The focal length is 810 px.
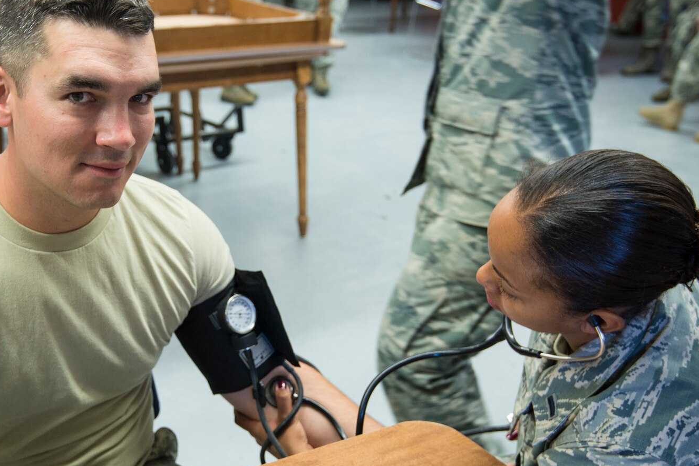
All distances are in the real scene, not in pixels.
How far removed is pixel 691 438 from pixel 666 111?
439 cm

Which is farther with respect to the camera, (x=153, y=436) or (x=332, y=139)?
(x=332, y=139)

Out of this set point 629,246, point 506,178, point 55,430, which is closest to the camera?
point 629,246

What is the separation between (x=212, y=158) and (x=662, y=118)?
271cm

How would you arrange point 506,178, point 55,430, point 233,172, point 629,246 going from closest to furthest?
point 629,246 < point 55,430 < point 506,178 < point 233,172

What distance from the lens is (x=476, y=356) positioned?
246 centimetres

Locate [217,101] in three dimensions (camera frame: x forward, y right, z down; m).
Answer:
(4.99, -0.81, -0.81)

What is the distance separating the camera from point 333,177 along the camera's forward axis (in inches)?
152

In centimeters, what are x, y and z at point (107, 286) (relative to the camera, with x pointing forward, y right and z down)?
(110, -34, 7)

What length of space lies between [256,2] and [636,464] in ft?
8.35

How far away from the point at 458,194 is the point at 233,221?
1.66 m

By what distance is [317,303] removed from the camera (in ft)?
8.76

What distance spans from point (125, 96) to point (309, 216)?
2414 millimetres

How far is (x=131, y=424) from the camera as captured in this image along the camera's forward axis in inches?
48.2

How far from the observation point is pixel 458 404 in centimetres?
179

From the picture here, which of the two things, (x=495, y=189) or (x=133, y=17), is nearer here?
(x=133, y=17)

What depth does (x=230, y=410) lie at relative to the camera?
209 centimetres

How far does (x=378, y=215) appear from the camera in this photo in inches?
136

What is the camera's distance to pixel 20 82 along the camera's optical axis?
0.97m

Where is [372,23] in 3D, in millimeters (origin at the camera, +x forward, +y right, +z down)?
(7968, 220, -2022)

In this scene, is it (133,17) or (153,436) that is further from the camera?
(153,436)

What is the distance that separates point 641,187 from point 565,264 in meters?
0.11

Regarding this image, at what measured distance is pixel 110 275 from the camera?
111cm
